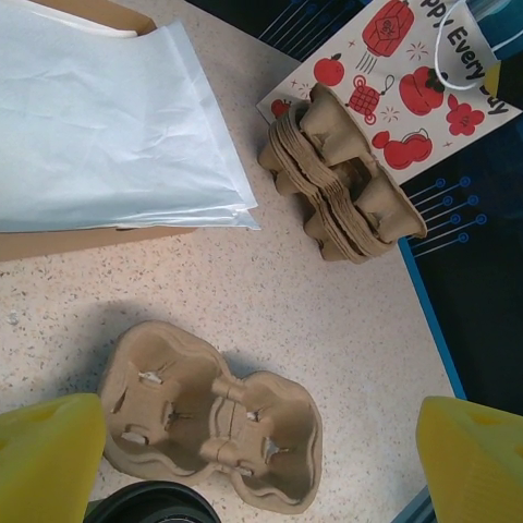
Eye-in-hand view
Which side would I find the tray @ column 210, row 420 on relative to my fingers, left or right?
Left
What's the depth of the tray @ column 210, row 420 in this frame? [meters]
0.315 m
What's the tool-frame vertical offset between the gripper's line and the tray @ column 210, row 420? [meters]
Down: 0.175 m
